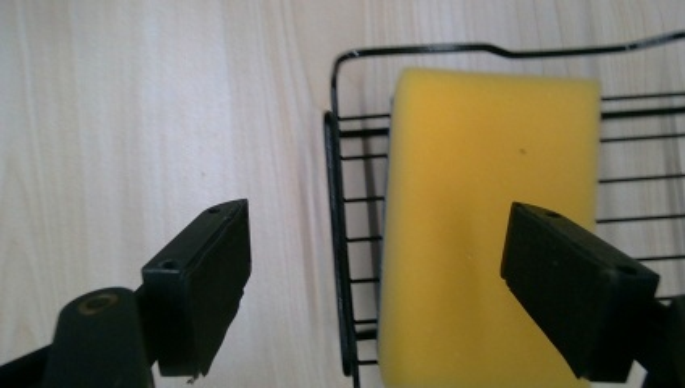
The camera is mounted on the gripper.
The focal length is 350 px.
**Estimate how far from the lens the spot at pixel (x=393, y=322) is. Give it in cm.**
about 12.1 centimetres

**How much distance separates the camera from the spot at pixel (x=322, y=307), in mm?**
about 185 millimetres

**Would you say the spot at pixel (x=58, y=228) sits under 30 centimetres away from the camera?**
yes

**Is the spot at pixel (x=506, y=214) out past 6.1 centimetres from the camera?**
yes

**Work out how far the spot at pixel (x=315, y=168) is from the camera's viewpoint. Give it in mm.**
about 188 millimetres

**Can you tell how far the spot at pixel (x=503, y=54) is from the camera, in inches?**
about 7.5 inches

